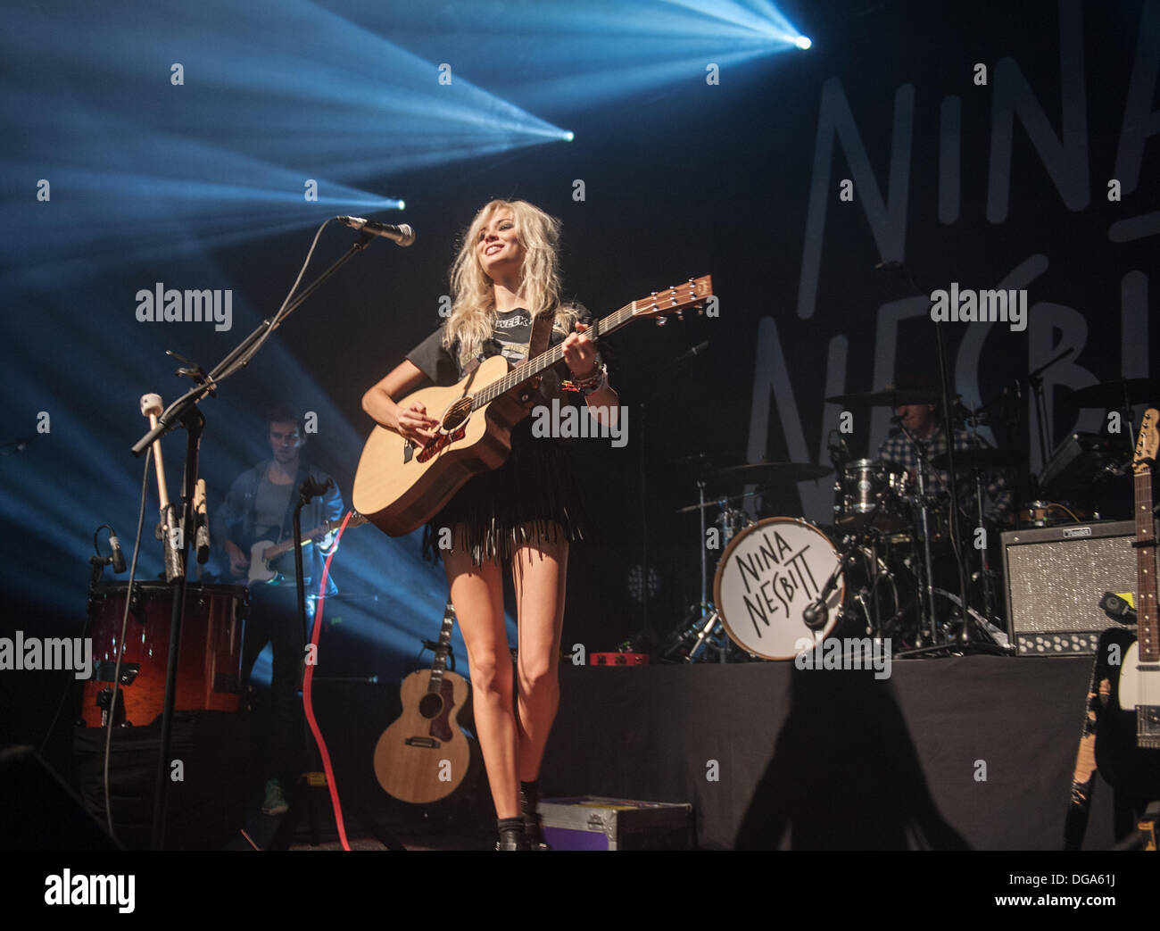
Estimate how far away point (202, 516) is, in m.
2.654
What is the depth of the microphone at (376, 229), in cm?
290.0
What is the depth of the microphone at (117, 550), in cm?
338.3
